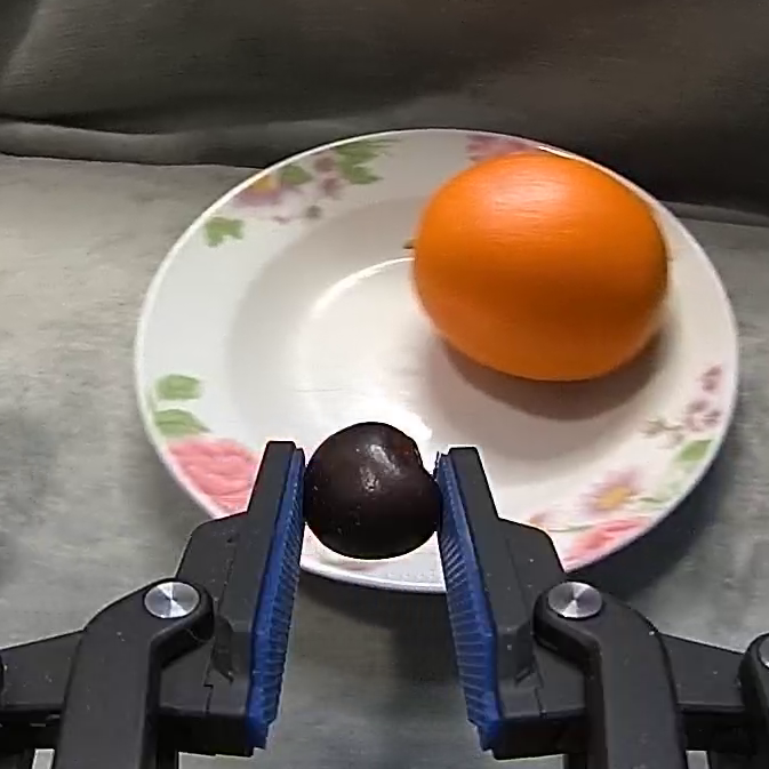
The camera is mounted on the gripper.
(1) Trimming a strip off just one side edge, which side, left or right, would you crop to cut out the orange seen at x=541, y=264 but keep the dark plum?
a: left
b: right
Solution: b
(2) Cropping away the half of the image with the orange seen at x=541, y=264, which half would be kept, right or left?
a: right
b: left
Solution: b
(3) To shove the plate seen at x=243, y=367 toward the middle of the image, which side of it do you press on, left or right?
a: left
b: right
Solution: a
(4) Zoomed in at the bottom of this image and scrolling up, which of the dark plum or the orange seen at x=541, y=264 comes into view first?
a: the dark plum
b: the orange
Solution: a
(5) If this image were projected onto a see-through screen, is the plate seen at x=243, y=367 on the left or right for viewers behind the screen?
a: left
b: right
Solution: b
